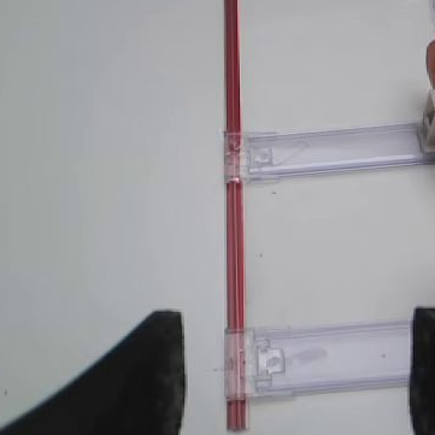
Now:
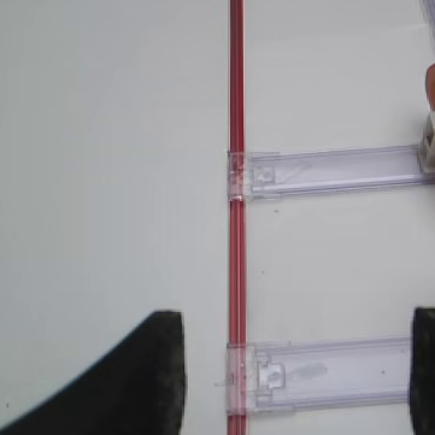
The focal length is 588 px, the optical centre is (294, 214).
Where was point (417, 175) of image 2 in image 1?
[417, 154]
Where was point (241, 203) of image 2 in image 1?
[238, 184]
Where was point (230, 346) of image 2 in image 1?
[229, 331]
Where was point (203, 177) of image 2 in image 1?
[198, 159]
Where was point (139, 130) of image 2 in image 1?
[132, 111]
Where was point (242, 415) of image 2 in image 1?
[242, 400]
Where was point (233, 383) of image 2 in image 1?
[232, 368]
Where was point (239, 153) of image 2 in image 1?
[235, 134]
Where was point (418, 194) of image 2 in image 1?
[419, 174]
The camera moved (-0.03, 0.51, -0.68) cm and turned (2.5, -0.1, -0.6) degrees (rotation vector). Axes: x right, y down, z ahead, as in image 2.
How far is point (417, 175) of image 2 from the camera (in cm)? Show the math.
In image 1: (417, 154)
Lens distortion: small
With the camera's turn undone = (417, 154) rotated by (-2.5, 0.1, 0.6) degrees = (418, 181)
Disparity in y = 181 - 175 = 6 px, too small to triangulate
Depth ≈ 40.2 cm
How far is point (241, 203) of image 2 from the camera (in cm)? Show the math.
In image 1: (238, 184)
Lens distortion: small
With the camera's turn undone = (238, 184) rotated by (-2.5, 0.1, 0.6) degrees = (239, 209)
Disparity in y = 209 - 203 = 6 px, too small to triangulate
Depth ≈ 39.7 cm
